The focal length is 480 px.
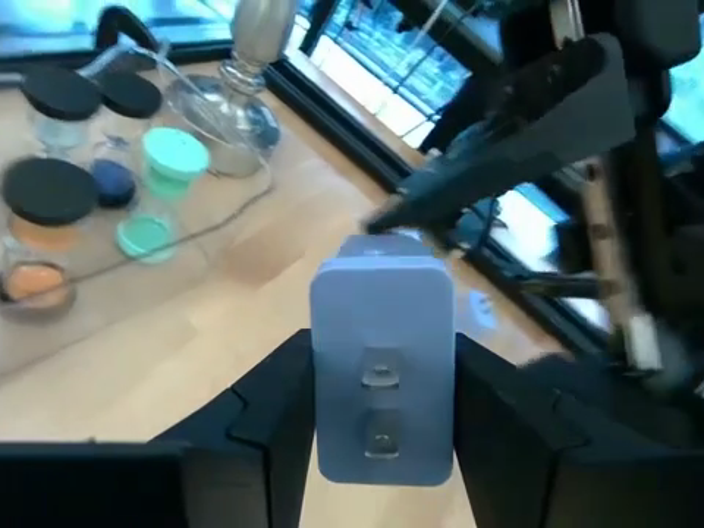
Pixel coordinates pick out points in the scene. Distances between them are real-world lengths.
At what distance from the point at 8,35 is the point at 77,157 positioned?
23.6cm

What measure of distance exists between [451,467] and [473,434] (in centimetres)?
1.4

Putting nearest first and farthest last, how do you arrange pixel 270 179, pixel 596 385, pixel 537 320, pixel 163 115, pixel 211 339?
pixel 596 385
pixel 211 339
pixel 163 115
pixel 270 179
pixel 537 320

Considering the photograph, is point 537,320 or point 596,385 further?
point 537,320

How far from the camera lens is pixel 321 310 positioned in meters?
0.091

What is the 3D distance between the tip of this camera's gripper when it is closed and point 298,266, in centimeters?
35.9

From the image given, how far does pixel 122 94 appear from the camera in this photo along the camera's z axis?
32.4 centimetres

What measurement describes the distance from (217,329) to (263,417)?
1.043 ft

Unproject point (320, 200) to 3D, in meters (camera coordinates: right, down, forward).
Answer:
(-0.038, -0.074, 0.557)

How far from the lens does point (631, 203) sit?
0.156 metres

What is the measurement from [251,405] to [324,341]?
26mm

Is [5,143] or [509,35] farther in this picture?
[5,143]

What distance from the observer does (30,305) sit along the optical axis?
28.9cm

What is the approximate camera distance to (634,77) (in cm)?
13.9

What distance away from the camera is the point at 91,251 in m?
0.351

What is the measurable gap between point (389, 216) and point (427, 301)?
0.057 meters

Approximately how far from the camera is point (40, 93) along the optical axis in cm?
28.3

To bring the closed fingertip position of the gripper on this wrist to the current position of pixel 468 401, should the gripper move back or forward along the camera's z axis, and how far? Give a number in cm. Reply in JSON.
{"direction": "back", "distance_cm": 2.2}

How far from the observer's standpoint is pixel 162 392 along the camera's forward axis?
312 mm

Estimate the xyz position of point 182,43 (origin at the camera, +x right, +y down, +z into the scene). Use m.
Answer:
(-0.208, -0.270, 0.572)

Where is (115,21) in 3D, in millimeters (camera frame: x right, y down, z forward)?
(-268, -274, 524)

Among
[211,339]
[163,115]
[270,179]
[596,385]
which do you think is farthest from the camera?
[270,179]

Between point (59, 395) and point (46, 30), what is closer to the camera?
point (59, 395)

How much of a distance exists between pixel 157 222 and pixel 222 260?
69 mm

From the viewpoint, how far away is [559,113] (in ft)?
0.434

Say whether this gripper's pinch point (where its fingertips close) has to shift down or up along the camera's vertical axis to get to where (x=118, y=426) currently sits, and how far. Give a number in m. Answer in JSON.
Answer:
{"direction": "down", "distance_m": 0.080}

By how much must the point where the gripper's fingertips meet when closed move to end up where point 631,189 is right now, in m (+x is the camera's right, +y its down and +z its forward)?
(0.083, -0.044, 0.045)
